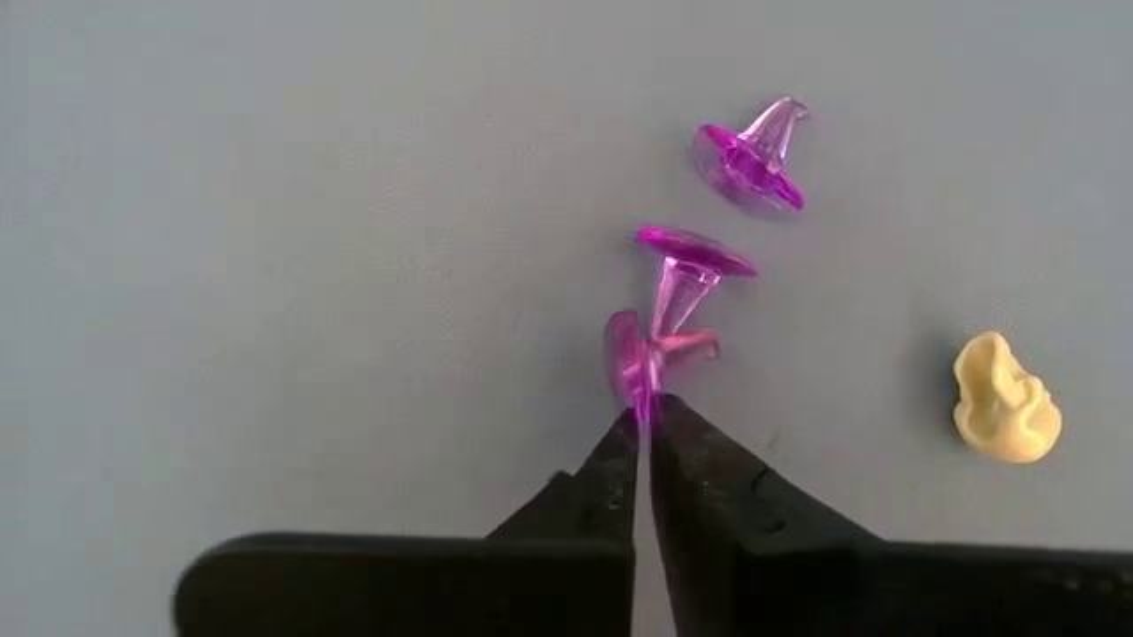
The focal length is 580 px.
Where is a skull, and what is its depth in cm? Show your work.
Pixel: (1006, 399)
Opposite edges: (961, 436), (1033, 376)
Apparent size = √((1033 − 961)² + (436 − 376)²) = 94 px
Physical size ≈ 1.7 cm
Distance = focal length × physical size ÷ apparent size = 580 × 1.7 ÷ 94 = 10.5 cm
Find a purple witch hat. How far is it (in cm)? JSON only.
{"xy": [632, 360], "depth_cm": 10.9}
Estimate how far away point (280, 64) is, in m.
0.105
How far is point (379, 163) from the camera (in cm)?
10.7
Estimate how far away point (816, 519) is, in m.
0.061
